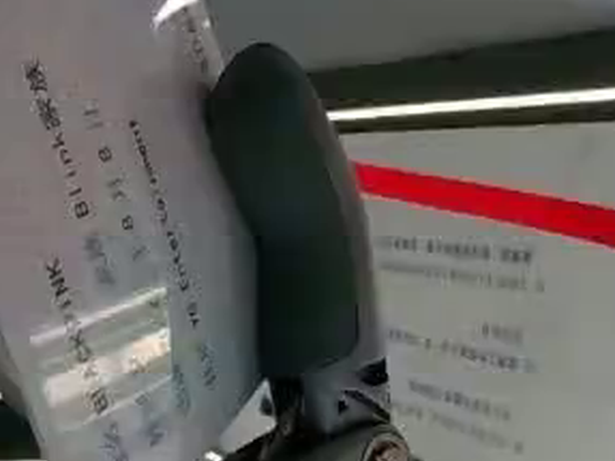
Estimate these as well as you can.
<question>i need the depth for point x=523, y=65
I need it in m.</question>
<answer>3.721 m.</answer>
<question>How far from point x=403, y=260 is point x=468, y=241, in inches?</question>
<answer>15.5 in.</answer>
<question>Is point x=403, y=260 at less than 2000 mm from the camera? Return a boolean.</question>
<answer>False</answer>
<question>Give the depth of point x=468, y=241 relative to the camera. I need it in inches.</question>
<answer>150.0 in.</answer>
